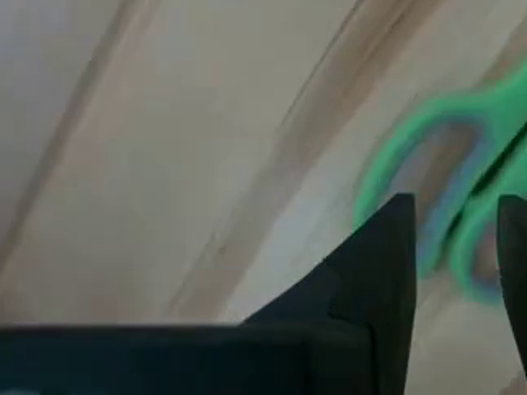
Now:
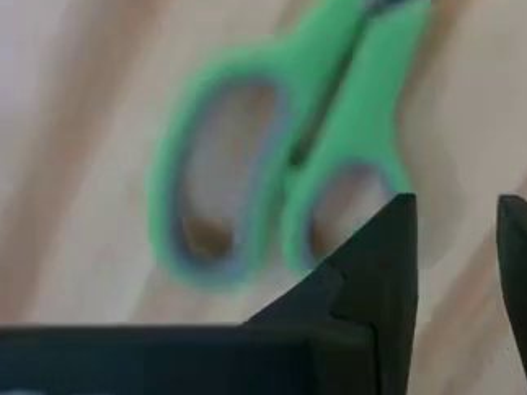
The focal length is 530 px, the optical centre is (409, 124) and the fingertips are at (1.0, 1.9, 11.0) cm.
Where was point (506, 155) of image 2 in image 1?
out of view
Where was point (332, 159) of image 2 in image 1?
[507, 191]
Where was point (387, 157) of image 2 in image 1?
out of view
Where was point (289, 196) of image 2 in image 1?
[469, 220]
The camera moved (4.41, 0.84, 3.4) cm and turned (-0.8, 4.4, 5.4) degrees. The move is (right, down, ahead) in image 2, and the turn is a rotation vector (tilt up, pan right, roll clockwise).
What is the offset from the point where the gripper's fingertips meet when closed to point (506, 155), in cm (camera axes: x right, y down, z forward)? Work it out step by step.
In image 1: out of view, so can't triangulate
Depth by eye ≈ 16.4 cm
Right of the camera = (x − centre x) × depth ÷ focal length = (506 − 409) × 16.4 ÷ 530 = 3.0 cm
Down from the camera = (y − centre y) × depth ÷ focal length = (155 − 124) × 16.4 ÷ 530 = 1.0 cm
Offset = (right, down, depth) − fingertips = (3.0, 1.0, 16.4) − (1.0, 1.9, 11.0) = (2.0, -0.9, 5.4) cm
Would the fingertips close on that exact spot? no
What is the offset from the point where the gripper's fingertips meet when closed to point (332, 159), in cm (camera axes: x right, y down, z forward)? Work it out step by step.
In image 1: (507, 191)
Lens distortion: small
With the camera's turn undone = (507, 191) rotated by (0.8, -4.4, -5.4) degrees = (471, 175)
Disparity in x = 471 − 332 = 139 px
Pixels from centre = 471 − 409 = 62 px
Depth = (focal length × move right − pixels from centre × move ahead) ÷ disparity = (530 × 4.41 − 62 × 3.4) ÷ 139 = (2337.3 − 210.8) ÷ 139 = 2126.5 ÷ 139 = 15.3 cm
Right of the camera = (x − centre x) × depth ÷ focal length = (332 − 409) × 15.3 ÷ 530 = -2.2 cm
Down from the camera = (y − centre y) × depth ÷ focal length = (159 − 124) × 15.3 ÷ 530 = 1.0 cm
Offset = (right, down, depth) − fingertips = (-2.2, 1.0, 15.3) − (1.0, 1.9, 11.0) = (-3.2, -0.9, 4.3) cm
Would the fingertips close on that exact spot? no
